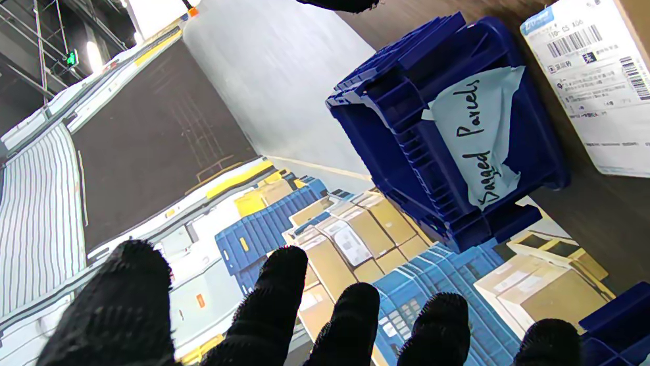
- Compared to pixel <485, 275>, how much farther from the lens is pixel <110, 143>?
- 35.4 cm
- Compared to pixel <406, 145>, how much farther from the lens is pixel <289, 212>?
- 29.8 cm
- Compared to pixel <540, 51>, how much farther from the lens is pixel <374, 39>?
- 40.4 cm
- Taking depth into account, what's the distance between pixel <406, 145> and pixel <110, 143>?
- 80.2 cm
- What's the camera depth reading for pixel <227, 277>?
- 59.7 cm
